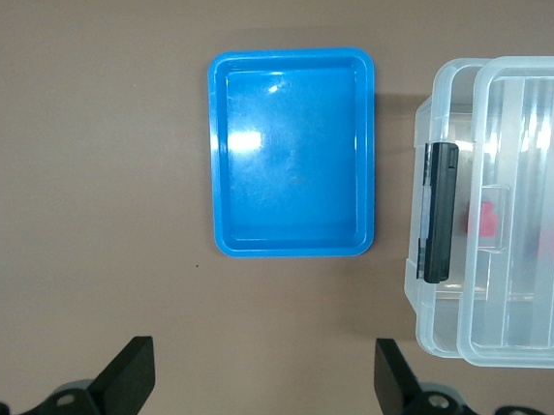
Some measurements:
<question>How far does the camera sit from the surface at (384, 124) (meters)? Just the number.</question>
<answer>0.624</answer>
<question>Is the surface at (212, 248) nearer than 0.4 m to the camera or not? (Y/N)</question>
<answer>N</answer>
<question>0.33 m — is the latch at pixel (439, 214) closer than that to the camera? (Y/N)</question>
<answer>N</answer>
